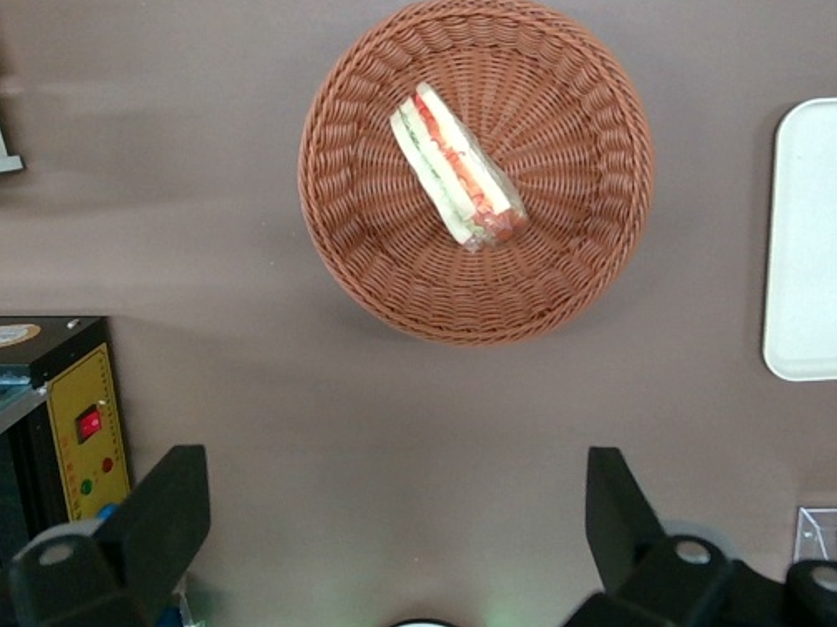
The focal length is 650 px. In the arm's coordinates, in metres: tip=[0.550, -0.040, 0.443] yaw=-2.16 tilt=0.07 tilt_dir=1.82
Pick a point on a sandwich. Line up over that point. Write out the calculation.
Sandwich: pixel (460, 170)
Where the gripper would land: (451, 226)
Error right in the image ≈ 0.006 m
Error up in the image ≈ 0.040 m
Image right, in the arm's axes = (cos(yaw), sin(yaw)) = (cos(-2.16), sin(-2.16)) = (-0.556, -0.831)
Image up, in the arm's axes = (-sin(yaw), cos(yaw)) = (0.831, -0.556)
Move = error right × image right + error up × image up = 0.006 × (-0.556, -0.831) + 0.040 × (0.831, -0.556) = (0.030, -0.027) m
Target = tip + move = (0.550, -0.040) + (0.030, -0.027) = (0.580, -0.067) m
Distance to move = √(0.030² + (-0.027)²) = 0.040 m
Already lined up (within 0.02 m)? 0.040 ≥ 0.02, so no
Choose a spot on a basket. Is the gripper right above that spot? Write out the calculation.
Basket: pixel (579, 125)
Where the gripper would land: (451, 226)
Error right in the image ≈ 0.108 m
Error up in the image ≈ 0.069 m
Image right, in the arm's axes = (cos(yaw), sin(yaw)) = (cos(-2.16), sin(-2.16)) = (-0.556, -0.831)
Image up, in the arm's axes = (-sin(yaw), cos(yaw)) = (0.831, -0.556)
Move = error right × image right + error up × image up = 0.108 × (-0.556, -0.831) + 0.069 × (0.831, -0.556) = (-0.003, -0.128) m
Target = tip + move = (0.550, -0.040) + (-0.003, -0.128) = (0.547, -0.168) m
Distance to move = √((-0.003)² + (-0.128)²) = 0.128 m
Lined up (within 0.02 m)? 0.128 ≥ 0.02, so no
